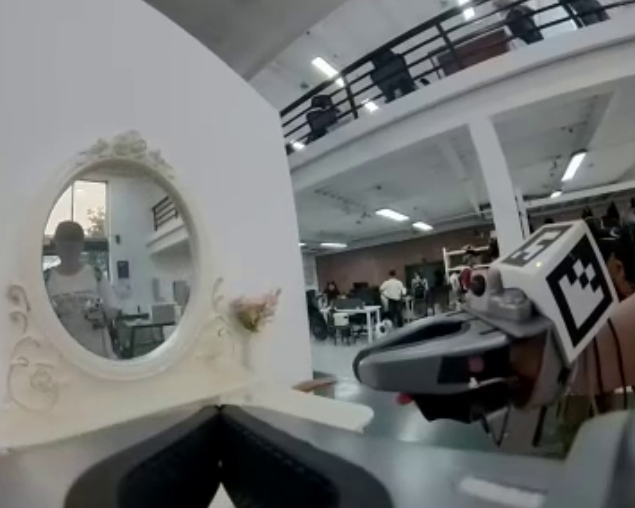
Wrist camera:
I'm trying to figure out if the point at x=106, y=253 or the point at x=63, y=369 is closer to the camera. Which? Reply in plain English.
It's the point at x=63, y=369.

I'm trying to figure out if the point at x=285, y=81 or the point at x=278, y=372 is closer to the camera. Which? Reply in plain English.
It's the point at x=278, y=372.

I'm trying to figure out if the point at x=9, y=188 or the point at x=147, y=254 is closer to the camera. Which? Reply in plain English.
It's the point at x=9, y=188.

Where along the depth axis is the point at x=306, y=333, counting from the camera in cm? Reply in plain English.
About 123.5cm.

